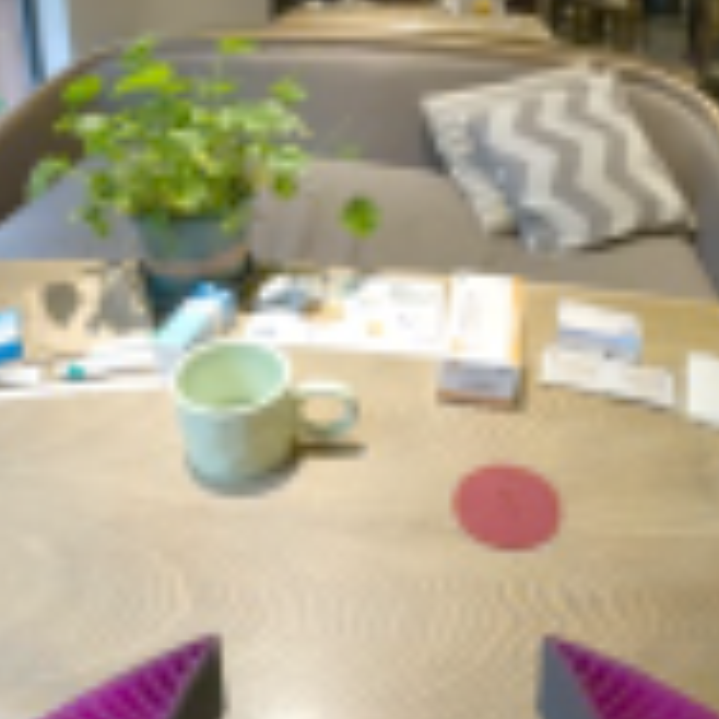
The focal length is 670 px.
**Give a pixel on the green mug, and its distance along the optical axis in inches.**
(240, 416), 20.1 inches

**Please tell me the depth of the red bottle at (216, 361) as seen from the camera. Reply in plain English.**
I don't see the red bottle anywhere in the frame.

**Is there a pale wooden table in this image? True or false?**
true

**Taking 200 inches as the threshold, is point (126, 26) beyond it from the camera? True or false?**
false

**Distance of point (516, 386) from the lens? Reply in plain English.**
Maybe 25.9 inches.

